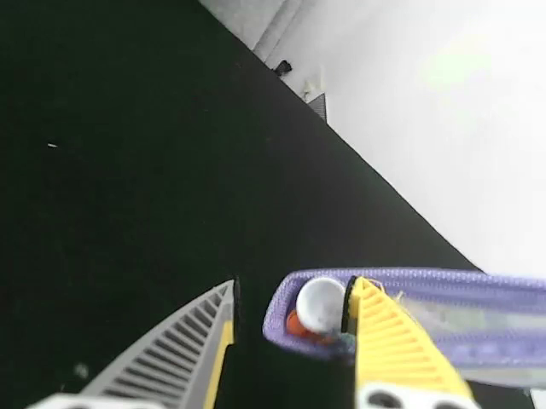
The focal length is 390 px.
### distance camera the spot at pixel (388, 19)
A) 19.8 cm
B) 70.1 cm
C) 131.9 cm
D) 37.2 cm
C

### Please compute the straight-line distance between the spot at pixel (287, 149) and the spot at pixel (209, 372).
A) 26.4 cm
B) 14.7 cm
A

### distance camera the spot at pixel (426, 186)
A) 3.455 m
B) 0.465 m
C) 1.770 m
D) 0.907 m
D

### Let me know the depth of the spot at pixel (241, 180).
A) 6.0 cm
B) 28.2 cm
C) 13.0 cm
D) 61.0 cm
B

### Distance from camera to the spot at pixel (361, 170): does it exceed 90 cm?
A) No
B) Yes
A

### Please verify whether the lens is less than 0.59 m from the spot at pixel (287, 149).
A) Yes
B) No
A

